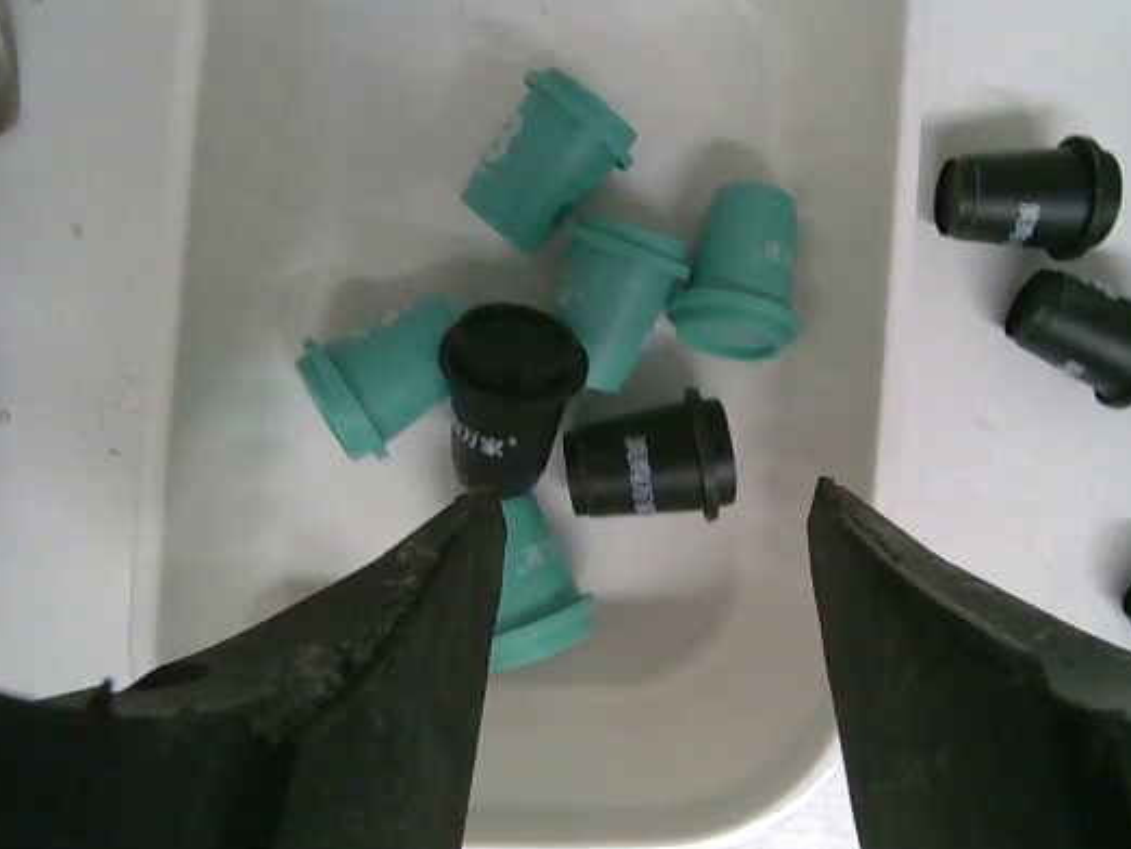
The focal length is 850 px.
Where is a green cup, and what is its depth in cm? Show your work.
Position in the image: (560, 146)
Edge pixels: (491, 224), (597, 97)
Apparent size = sqrt((597 - 491)^2 + (224 - 97)^2) = 165 px
Actual size ≈ 4.2 cm
Depth = focal length * actual size / apparent size = 850 * 4.2 / 165 = 21.6 cm
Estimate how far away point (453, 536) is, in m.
0.115
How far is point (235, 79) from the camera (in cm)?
19.2
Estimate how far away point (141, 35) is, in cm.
22.9
